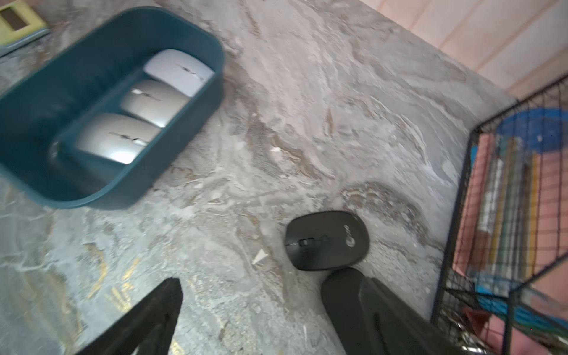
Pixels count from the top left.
**Required end-effector translation to the silver computer mouse near column 152, row 101, in inches? Round it.**
Move 6 in left, 2 in up and 8 in forward.

**Tell me the sideways offset of the black mouse near column 326, row 239 relative to the end effector. Report lengths in inches. Round it.**
Something like 2 in right.

**How much approach distance remains between the fingertips and the black mouse near column 326, row 239, in inches? Round it.**
4 in more.

